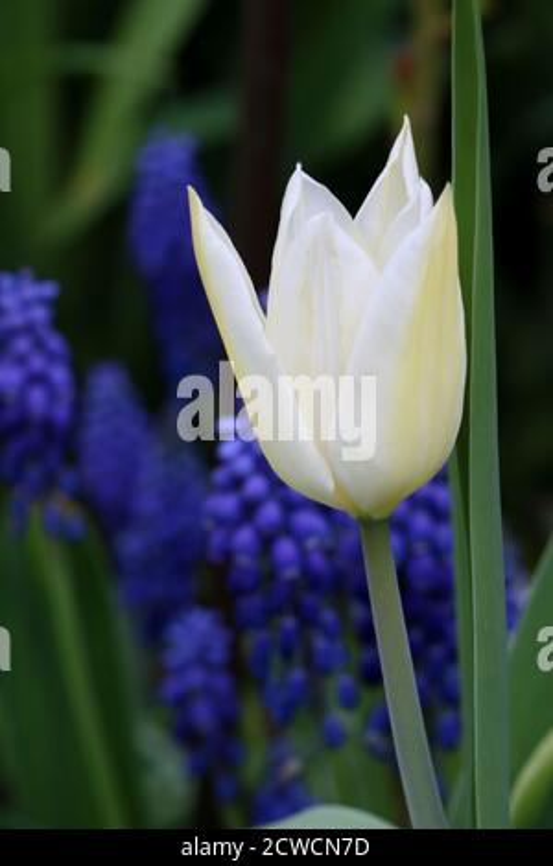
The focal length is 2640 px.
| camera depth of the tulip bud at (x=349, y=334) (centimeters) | 42 |
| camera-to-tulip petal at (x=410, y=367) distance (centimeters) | 42 |
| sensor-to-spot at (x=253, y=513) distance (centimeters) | 58 |
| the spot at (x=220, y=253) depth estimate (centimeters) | 42 |
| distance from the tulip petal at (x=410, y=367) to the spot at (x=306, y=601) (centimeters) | 16 |
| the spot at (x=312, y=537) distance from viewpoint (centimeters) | 57 |
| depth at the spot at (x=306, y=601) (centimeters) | 57 |
